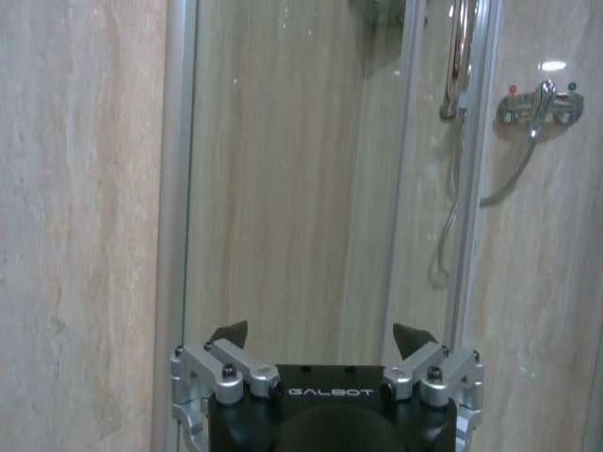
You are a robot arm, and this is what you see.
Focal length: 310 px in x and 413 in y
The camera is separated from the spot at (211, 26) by fifty-seven centimetres.
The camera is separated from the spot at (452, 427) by eleven centimetres.
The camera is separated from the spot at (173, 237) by fifty-two centimetres.
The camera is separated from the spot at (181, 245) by fifty-three centimetres.
